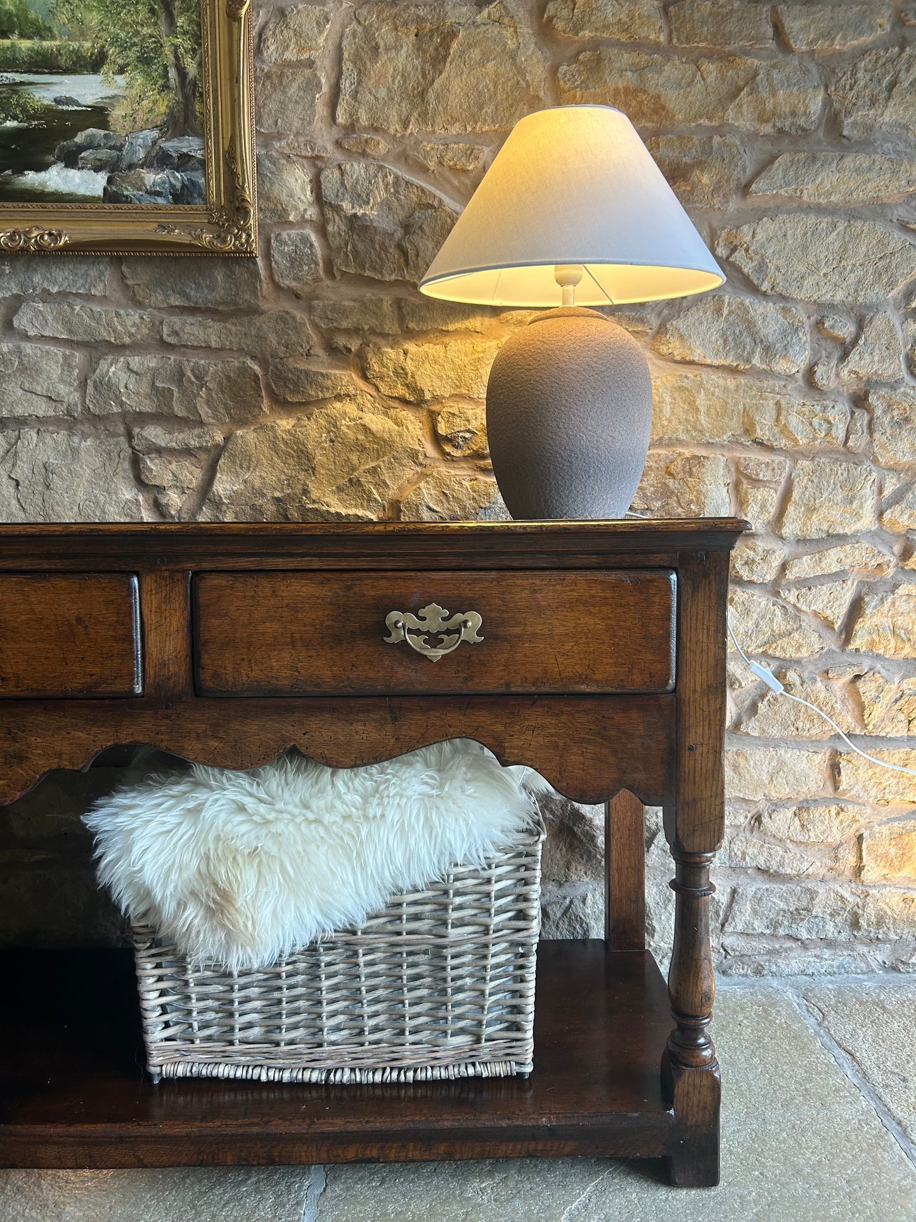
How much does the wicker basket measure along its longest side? 0.48 meters
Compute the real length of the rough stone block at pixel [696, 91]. 0.39 meters
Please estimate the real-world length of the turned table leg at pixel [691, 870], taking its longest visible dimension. 0.72 meters
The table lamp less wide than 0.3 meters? no
